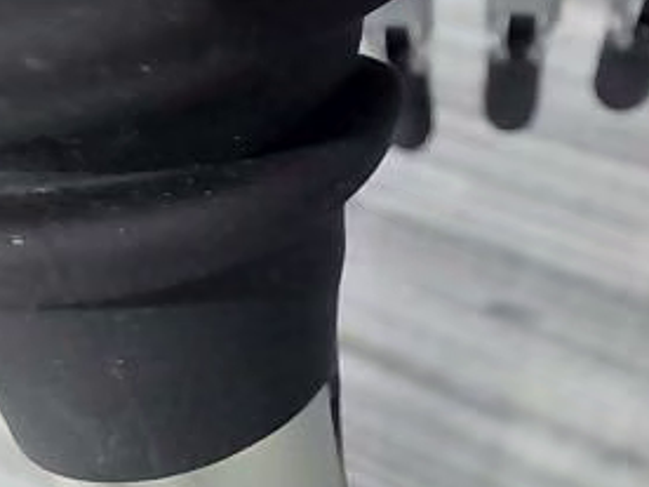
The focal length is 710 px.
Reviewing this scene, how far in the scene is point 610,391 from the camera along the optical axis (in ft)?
1.665

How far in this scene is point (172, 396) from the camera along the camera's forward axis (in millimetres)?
59

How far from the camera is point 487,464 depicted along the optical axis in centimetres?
54.5

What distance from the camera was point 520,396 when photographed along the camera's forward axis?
1.760 feet

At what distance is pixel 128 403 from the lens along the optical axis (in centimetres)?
5.9

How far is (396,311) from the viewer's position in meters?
0.585

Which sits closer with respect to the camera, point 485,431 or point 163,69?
point 163,69

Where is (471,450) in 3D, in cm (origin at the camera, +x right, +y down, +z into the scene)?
(11.4, 16.1, 55.1)

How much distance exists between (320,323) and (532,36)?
119 mm

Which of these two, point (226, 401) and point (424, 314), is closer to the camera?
point (226, 401)

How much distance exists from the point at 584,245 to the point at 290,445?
496 millimetres

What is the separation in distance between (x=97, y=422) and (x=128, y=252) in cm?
1.8

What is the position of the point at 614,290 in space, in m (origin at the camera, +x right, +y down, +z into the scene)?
(0.217, 0.036, 0.509)

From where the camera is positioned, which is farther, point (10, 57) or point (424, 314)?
point (424, 314)

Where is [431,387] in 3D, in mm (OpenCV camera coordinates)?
(86, 114, 568)

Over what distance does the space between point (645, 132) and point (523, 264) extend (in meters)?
0.138

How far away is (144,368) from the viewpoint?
57 mm

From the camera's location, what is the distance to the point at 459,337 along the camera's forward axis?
22.04 inches

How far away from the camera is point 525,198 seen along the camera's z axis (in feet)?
1.775
